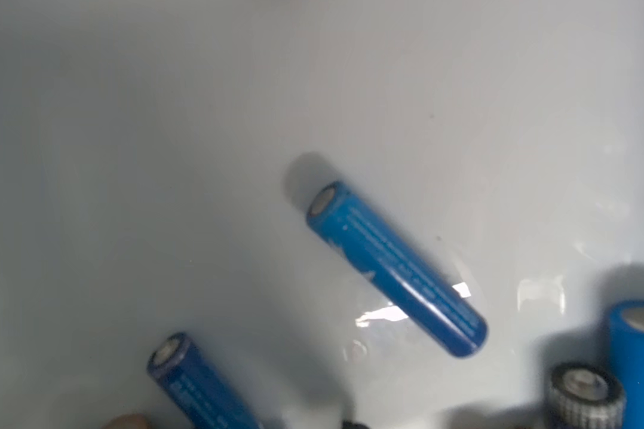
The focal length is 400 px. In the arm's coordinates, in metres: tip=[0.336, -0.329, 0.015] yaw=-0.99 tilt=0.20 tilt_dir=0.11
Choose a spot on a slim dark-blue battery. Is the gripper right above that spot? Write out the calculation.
Slim dark-blue battery: pixel (220, 417)
Where the gripper would land: (279, 425)
Offset right in the image ≈ -0.013 m
Offset up in the image ≈ 0.010 m
Image right, in the arm's axes = (cos(yaw), sin(yaw)) = (cos(-0.99), sin(-0.99)) = (0.549, -0.836)
Image up, in the arm's axes = (-sin(yaw), cos(yaw)) = (0.836, 0.549)
Move = offset right × image right + offset up × image up = -0.013 × (0.549, -0.836) + 0.010 × (0.836, 0.549) = (0.001, 0.016) m
New position = tip + move = (0.336, -0.329) + (0.001, 0.016) = (0.337, -0.313) m
Length of the move = √(0.001² + 0.016²) = 0.016 m
Lined up (within 0.02 m)? 0.016 < 0.02, so yes
